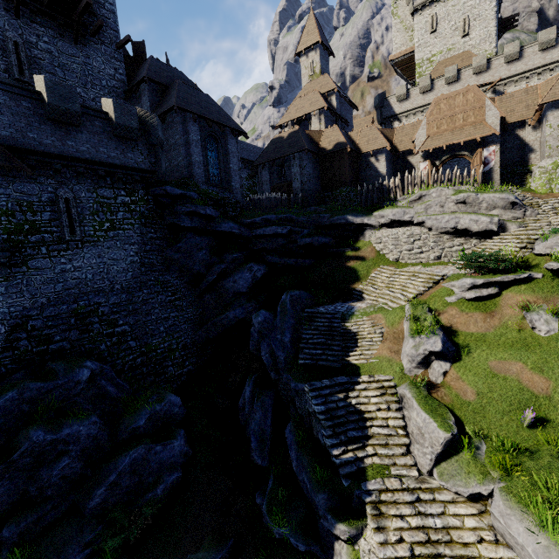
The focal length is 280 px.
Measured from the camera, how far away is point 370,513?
9.05m

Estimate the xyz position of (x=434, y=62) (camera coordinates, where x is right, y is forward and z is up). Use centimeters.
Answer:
(2293, 4134, 3211)

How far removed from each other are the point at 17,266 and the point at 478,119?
3376 centimetres

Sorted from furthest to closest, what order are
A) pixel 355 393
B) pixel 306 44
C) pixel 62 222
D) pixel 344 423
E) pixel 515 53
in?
pixel 306 44, pixel 515 53, pixel 62 222, pixel 355 393, pixel 344 423

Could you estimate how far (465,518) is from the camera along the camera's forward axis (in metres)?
8.62

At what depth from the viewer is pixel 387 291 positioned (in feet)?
58.9

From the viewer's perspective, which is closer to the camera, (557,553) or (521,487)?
(557,553)

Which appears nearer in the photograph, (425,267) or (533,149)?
(425,267)

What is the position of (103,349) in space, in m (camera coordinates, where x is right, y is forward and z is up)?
(-9.55, 15.16, -3.81)

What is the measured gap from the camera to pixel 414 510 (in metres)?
9.04

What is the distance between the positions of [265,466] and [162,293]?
1172cm

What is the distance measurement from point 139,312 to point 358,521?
48.9 feet

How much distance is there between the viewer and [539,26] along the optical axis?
66.6 meters

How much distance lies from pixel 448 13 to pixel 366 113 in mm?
39548

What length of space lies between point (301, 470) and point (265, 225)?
15.7 metres

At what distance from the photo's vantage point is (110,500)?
1137 centimetres

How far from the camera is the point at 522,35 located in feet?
207

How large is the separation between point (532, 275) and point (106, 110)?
2339 cm

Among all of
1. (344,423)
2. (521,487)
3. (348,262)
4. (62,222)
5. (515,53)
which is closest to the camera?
(521,487)

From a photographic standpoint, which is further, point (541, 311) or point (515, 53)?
point (515, 53)

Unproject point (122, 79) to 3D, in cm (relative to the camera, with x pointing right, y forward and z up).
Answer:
(-1234, 2200, 1578)

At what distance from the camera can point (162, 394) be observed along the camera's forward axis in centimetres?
1456

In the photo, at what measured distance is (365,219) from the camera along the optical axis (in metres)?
22.0
